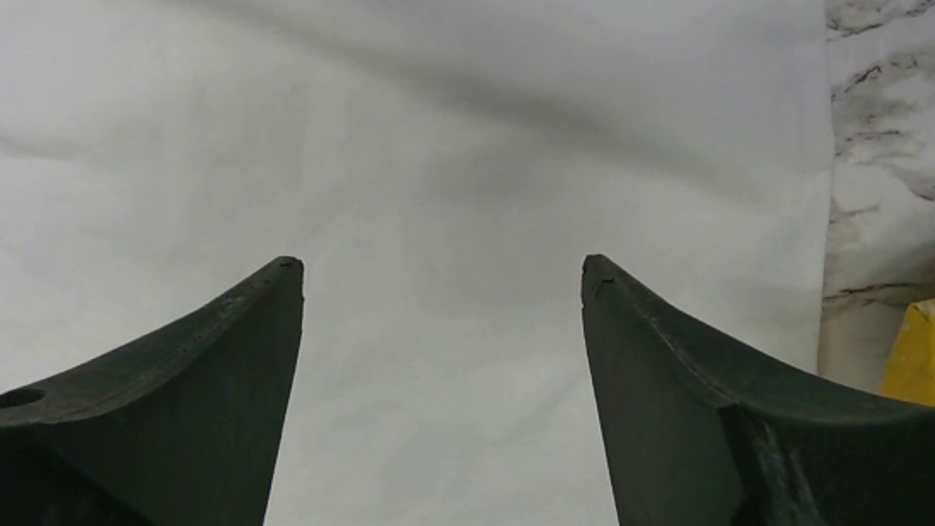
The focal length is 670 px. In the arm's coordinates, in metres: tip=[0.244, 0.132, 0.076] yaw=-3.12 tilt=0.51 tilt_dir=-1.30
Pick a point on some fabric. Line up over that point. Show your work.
Fabric: pixel (437, 36)
Where the gripper would land: (473, 175)
Error right in the picture: about -0.010 m
Error up in the picture: about 0.042 m
Picture right, in the arm's axes = (cos(yaw), sin(yaw)) = (cos(-3.12), sin(-3.12)) = (-1.000, -0.022)
Picture up, in the arm's axes = (-sin(yaw), cos(yaw)) = (0.022, -1.000)
Move = error right * picture right + error up * picture up = -0.010 * (-1.000, -0.022) + 0.042 * (0.022, -1.000) = (0.011, -0.042) m
Target = tip + move = (0.244, 0.132) + (0.011, -0.042) = (0.255, 0.090) m
Length of the move = sqrt(0.011^2 + (-0.042)^2) = 0.043 m
Lined up before moving (within 0.02 m)? 0.043 >= 0.02, so no
